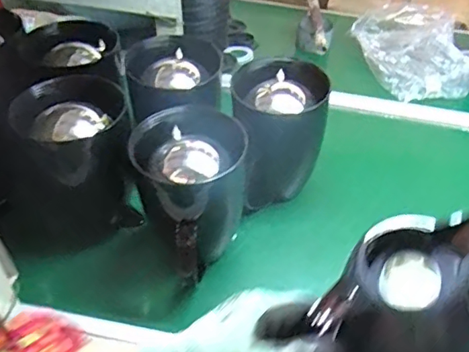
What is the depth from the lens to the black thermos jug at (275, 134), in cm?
74.3
